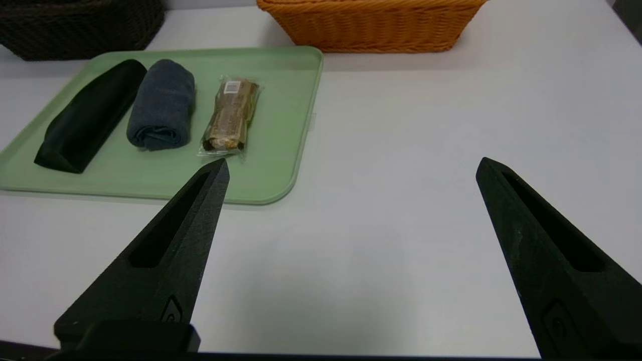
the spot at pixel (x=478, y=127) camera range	35cm.
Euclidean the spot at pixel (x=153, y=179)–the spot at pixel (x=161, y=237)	31cm.
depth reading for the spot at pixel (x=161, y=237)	8cm.
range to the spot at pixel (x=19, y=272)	31cm.
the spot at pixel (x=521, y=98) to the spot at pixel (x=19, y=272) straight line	55cm.
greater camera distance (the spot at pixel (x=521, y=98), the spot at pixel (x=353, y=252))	The spot at pixel (x=521, y=98).
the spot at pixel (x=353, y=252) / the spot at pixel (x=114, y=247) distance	23cm.
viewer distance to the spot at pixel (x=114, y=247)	31cm.
